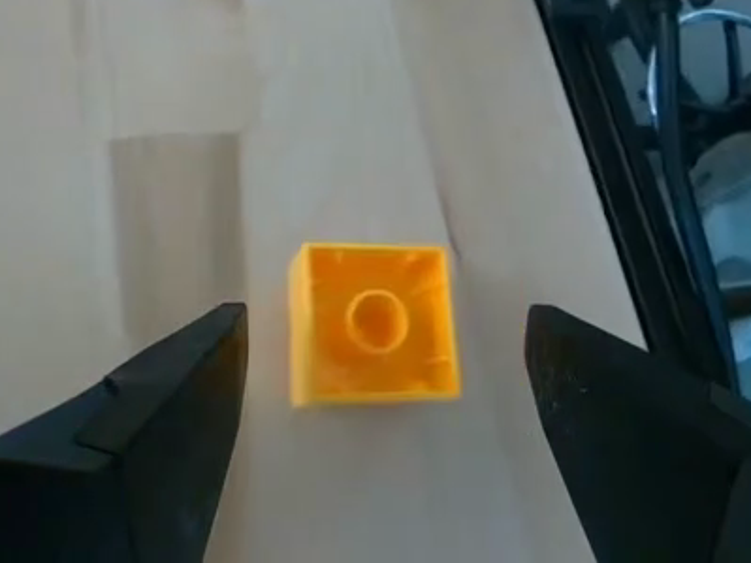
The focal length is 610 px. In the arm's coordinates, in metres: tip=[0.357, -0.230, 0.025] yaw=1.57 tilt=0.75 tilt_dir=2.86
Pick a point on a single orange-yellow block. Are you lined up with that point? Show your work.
Single orange-yellow block: pixel (377, 324)
Spot straight below the gripper: (368, 354)
Offset right in the image ≈ 0.002 m
Offset up in the image ≈ 0.006 m
Image right, in the arm's axes = (cos(yaw), sin(yaw)) = (cos(1.57), sin(1.57)) = (0.001, 1.000)
Image up, in the arm's axes = (-sin(yaw), cos(yaw)) = (-1.000, 0.001)
Move = offset right * image right + offset up * image up = 0.002 * (0.001, 1.000) + 0.006 * (-1.000, 0.001) = (-0.006, 0.002) m
Goal = tip + move = (0.357, -0.230) + (-0.006, 0.002) = (0.351, -0.228) m
Distance to move = sqrt((-0.006)^2 + 0.002^2) = 0.006 m
Lined up (within 0.02 m)? 0.006 < 0.02, so yes
